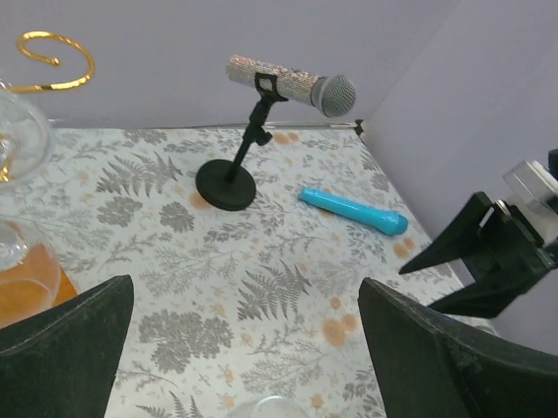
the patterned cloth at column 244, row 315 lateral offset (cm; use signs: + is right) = -0.7
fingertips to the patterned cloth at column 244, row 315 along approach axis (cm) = 20.4
